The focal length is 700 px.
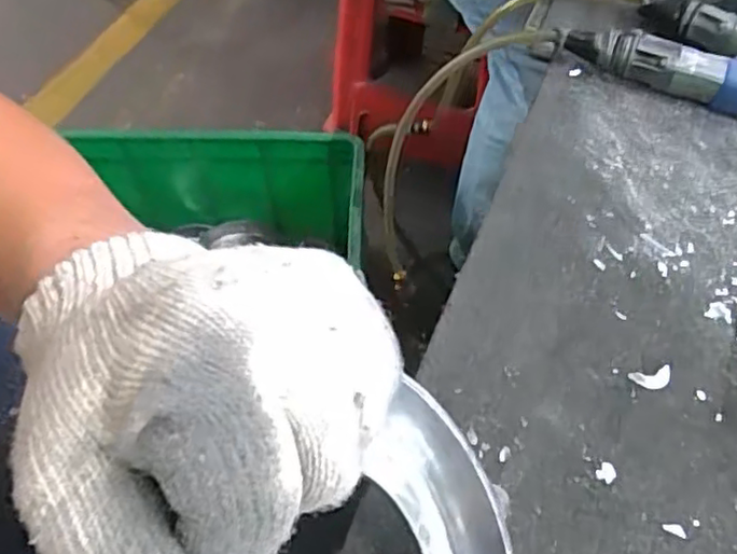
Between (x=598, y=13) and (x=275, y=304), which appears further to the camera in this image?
(x=598, y=13)

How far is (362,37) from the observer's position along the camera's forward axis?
1.284m

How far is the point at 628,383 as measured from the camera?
0.350 metres

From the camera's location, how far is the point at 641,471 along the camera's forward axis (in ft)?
1.076

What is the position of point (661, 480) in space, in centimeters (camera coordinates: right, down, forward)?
(13.8, 9.5, 32.6)

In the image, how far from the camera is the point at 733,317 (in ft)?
1.195

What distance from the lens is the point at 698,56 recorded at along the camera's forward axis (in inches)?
16.68

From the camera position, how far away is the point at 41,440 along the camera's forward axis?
196mm

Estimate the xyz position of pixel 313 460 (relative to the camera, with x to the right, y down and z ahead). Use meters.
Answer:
(-0.014, 0.048, 0.194)

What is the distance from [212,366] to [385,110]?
1074 millimetres

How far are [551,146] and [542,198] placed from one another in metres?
0.043

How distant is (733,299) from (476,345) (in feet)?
0.482

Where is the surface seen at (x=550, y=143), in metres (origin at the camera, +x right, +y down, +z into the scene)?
(0.117, -0.085, 0.431)

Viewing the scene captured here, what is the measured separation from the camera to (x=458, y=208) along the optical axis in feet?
3.470

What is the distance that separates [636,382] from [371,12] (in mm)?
1009

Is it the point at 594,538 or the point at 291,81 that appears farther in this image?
the point at 291,81

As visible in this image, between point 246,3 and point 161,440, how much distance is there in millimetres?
1689

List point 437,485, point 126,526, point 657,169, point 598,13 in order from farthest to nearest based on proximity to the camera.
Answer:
point 598,13 > point 657,169 > point 437,485 > point 126,526

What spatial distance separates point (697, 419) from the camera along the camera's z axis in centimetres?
33.9

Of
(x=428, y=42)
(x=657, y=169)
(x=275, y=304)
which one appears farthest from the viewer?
(x=428, y=42)

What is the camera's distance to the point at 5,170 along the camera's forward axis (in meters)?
0.307

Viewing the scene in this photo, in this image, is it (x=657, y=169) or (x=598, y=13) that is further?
(x=598, y=13)

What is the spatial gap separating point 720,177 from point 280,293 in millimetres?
322
